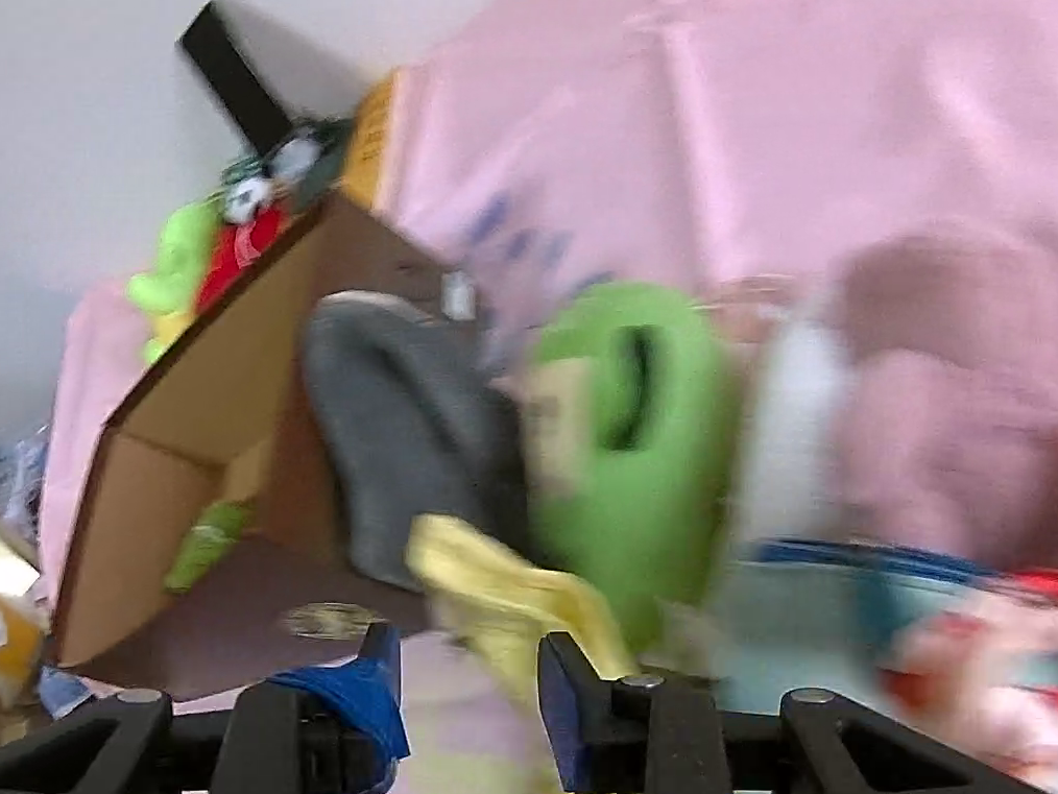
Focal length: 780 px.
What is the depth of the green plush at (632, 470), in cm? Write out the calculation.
Real size ≈ 11.0 cm
Endpoints: (632, 283), (632, 649)
Size in the image = 649 − 283 = 366 px
Depth = focal length × real size / size in the image = 780 × 11.0 / 366 = 23.4 cm
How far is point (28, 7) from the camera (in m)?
0.58
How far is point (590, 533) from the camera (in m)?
0.22
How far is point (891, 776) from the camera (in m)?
0.08
